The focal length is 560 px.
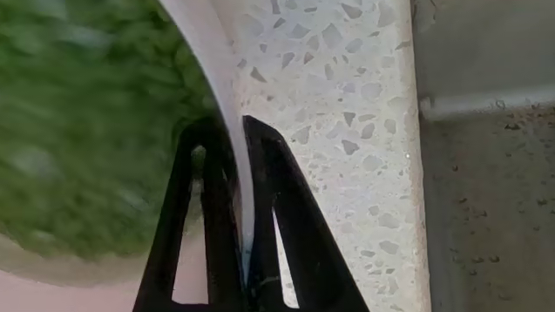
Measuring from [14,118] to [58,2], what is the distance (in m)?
0.037

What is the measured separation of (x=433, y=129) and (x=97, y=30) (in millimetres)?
267

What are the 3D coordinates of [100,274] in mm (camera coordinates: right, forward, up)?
(-53, 160, -36)

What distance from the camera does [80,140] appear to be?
14.3 cm

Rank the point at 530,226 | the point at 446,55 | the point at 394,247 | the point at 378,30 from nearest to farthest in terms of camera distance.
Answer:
the point at 378,30 → the point at 394,247 → the point at 530,226 → the point at 446,55

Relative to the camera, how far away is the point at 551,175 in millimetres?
316

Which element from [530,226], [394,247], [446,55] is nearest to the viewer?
[394,247]

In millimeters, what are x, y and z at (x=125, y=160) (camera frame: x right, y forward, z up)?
(-41, 144, -1)

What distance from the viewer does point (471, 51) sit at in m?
0.346

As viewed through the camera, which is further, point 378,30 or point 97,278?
point 97,278

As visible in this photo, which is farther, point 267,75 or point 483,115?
point 483,115

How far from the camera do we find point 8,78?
136 mm

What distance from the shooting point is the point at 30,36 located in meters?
0.130

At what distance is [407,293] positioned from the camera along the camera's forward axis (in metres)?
0.163

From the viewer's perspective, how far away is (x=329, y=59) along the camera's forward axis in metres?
0.125

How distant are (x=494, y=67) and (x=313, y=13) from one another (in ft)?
0.856

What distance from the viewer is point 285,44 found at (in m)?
0.123

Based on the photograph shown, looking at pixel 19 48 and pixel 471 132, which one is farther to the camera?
pixel 471 132

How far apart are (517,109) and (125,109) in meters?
0.285

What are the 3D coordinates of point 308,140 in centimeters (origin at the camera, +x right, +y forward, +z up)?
(0.7, 13.6, 0.4)

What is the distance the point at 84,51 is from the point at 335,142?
0.212 feet

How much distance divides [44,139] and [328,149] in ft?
0.246

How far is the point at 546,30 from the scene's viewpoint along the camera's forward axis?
338 mm
